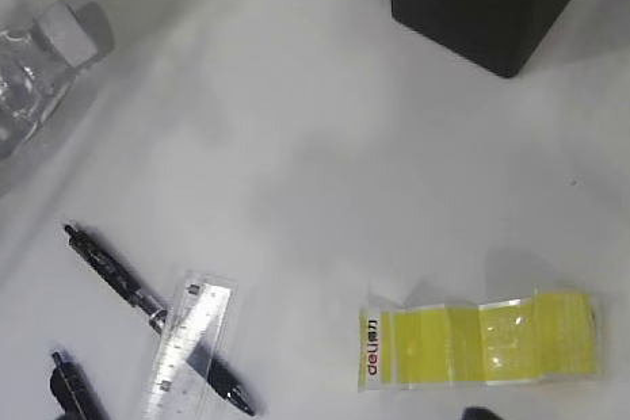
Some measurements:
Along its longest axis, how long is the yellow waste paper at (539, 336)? around 98mm
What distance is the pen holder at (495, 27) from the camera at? around 302mm
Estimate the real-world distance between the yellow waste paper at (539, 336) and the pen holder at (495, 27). around 140mm
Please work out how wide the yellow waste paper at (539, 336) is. around 36mm
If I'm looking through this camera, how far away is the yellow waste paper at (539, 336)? around 285mm
